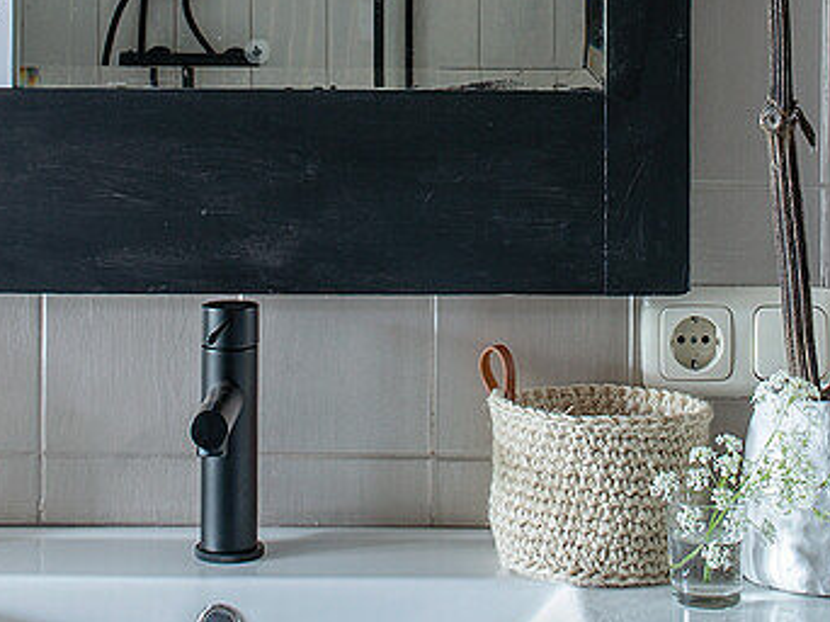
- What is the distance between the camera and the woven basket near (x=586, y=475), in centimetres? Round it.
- Maybe 162 cm.
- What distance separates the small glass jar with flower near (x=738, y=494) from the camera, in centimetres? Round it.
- Maybe 161 cm.
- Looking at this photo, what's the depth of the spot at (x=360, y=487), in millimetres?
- About 1764 mm from the camera.
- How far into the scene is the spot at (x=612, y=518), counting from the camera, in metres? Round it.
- About 1.62 m from the camera.
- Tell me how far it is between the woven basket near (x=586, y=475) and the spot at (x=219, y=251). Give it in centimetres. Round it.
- My estimate is 27 cm.
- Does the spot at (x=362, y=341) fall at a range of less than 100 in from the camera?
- Yes
